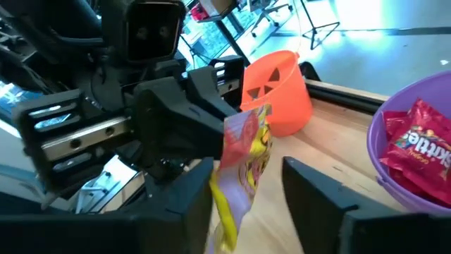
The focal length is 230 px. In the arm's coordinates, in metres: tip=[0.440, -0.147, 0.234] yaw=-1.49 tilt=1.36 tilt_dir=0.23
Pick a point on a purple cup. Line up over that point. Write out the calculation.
Purple cup: pixel (431, 88)
Spot straight below the gripper: (252, 166)
Gap right in the image ≈ 0.142 m
Gap up in the image ≈ 0.126 m
Image right, in the arm's axes = (cos(yaw), sin(yaw)) = (cos(-1.49), sin(-1.49)) = (0.081, -0.997)
Image up, in the arm's axes = (-sin(yaw), cos(yaw)) = (0.997, 0.081)
Move = gap right × image right + gap up × image up = 0.142 × (0.081, -0.997) + 0.126 × (0.997, 0.081) = (0.137, -0.131) m
Goal = tip + move = (0.440, -0.147) + (0.137, -0.131) = (0.577, -0.278) m
Distance to move = √(0.137² + (-0.131)²) = 0.190 m
Already lined up (within 0.02 m)? 0.190 ≥ 0.02, so no
